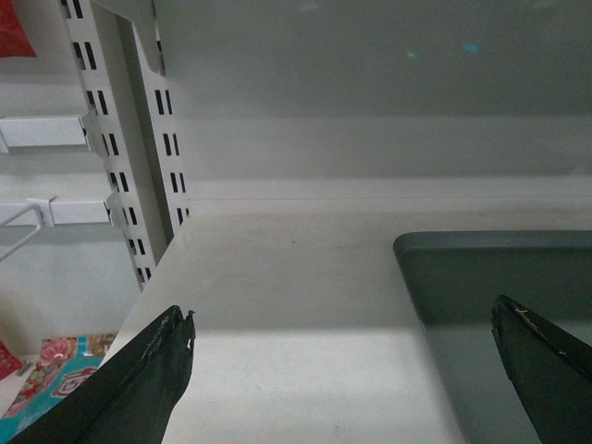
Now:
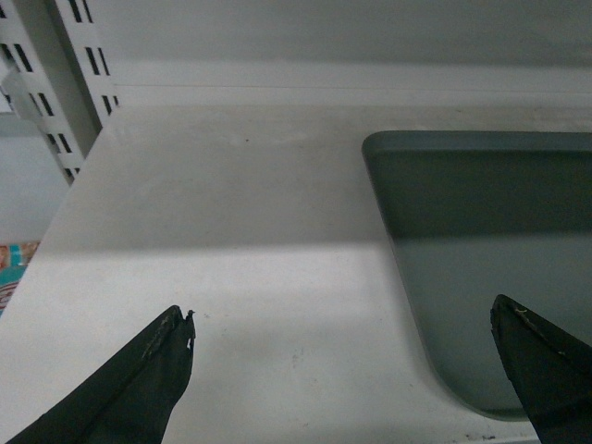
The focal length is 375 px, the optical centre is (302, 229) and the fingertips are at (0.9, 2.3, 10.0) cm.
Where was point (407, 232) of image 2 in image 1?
[437, 318]
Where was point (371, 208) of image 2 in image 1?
[403, 298]
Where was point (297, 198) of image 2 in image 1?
[337, 289]
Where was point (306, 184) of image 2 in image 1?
[345, 278]
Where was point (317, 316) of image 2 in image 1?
[357, 392]
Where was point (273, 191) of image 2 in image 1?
[316, 283]
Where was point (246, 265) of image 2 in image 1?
[293, 346]
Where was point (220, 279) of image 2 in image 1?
[271, 357]
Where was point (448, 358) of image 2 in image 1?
[480, 429]
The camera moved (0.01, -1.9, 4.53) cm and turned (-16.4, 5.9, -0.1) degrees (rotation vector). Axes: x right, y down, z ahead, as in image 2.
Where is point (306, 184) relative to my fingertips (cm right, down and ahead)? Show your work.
Match in image 1: (345, 278)
Lens distortion: small
Without the rotation = (345, 278) rotated by (16.4, -5.9, 0.1) degrees = (306, 170)
Disparity in y = 170 - 184 = -14 px
Pixels from centre = 170 - 229 = -59 px
Depth = (focal length · move down - pixels from centre · move ahead) / disparity = (375 · (-1.9) - (-59) · 4.53) / (-14) = (-712.5 - (-267.27)) / (-14) = -445.23 / (-14) = 31.8 cm
Right of the camera = (x - centre x) · depth / focal length = (306 - 302) · 31.8 / 375 = 0.3 cm
Down from the camera = (y - centre y) · depth / focal length = (184 - 229) · 31.8 / 375 = -3.8 cm
From the fingertips = (right, down, depth) - fingertips = (0.3, -3.8, 31.8) - (0.9, 2.3, 10.0) = (-0.6, -6.1, 21.8) cm
Is that point where the fingertips would close? no
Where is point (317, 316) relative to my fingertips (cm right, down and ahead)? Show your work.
Match in image 1: (357, 392)
Lens distortion: small
Without the rotation = (357, 392) rotated by (16.4, -5.9, 0.1) degrees = (315, 275)
Disparity in y = 275 - 316 = -41 px
Pixels from centre = 275 - 229 = 46 px
Depth = (focal length · move down - pixels from centre · move ahead) / disparity = (375 · (-1.9) - 46 · 4.53) / (-41) = (-712.5 - 208.38) / (-41) = -920.88 / (-41) = 22.5 cm
Right of the camera = (x - centre x) · depth / focal length = (317 - 302) · 22.5 / 375 = 0.9 cm
Down from the camera = (y - centre y) · depth / focal length = (316 - 229) · 22.5 / 375 = 5.2 cm
From the fingertips = (right, down, depth) - fingertips = (0.9, 5.2, 22.5) - (0.9, 2.3, 10.0) = (0.0, 2.9, 12.5) cm
Is that point where the fingertips would close? no
